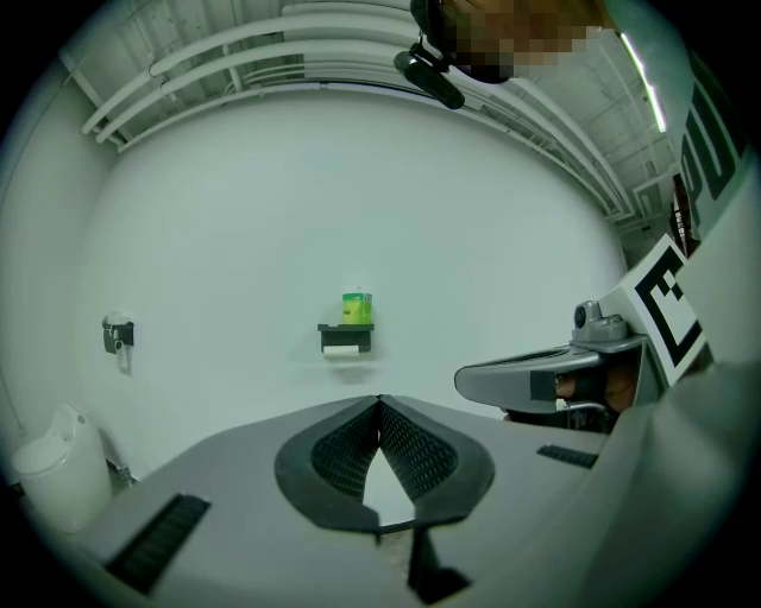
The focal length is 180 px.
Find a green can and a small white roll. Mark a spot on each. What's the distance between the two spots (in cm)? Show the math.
Green can: at (356, 308), depth ≈ 53.0 cm
Small white roll: at (340, 350), depth ≈ 50.5 cm
Offset across the image ≈ 13.1 cm
Depth offset = 53.0 - 50.5 = 2.5 cm
Total distance = sqrt(offset across the image^2 + depth offset^2) = sqrt(13.1^2 + 2.5^2) = 13.3 cm
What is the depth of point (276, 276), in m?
0.573
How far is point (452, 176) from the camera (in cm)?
76.2
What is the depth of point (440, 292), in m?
0.680
